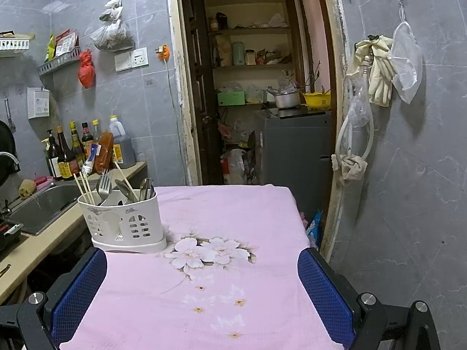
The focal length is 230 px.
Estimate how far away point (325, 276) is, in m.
0.08
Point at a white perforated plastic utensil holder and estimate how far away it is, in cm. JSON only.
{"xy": [127, 228], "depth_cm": 45.2}
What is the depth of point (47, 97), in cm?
92.3
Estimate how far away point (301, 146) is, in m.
1.27
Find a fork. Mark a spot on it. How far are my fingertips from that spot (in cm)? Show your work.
Where the fingertips would meet: at (201, 247), depth: about 12.9 cm
Fork: at (105, 183), depth: about 46.9 cm
Forward = object depth - fingertip depth = 46.9 - 12.9 = 34.0 cm
Right of the fingertips: about -20.9 cm
Down from the fingertips: about -4.1 cm
Straight-line distance = sqrt(forward^2 + right^2 + down^2) = sqrt(34.0^2 + (-20.9)^2 + (-4.1)^2) = 40.1 cm
